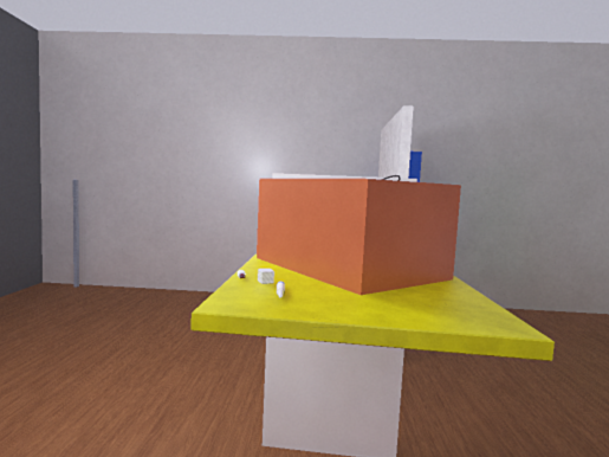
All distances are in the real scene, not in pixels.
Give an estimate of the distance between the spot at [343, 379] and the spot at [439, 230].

91cm

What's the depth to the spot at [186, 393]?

191cm

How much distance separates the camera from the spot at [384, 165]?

277cm

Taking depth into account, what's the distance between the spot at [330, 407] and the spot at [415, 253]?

100cm

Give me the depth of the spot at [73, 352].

228cm

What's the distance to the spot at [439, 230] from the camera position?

85cm

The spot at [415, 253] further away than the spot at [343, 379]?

nope

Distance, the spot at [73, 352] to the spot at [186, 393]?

91cm

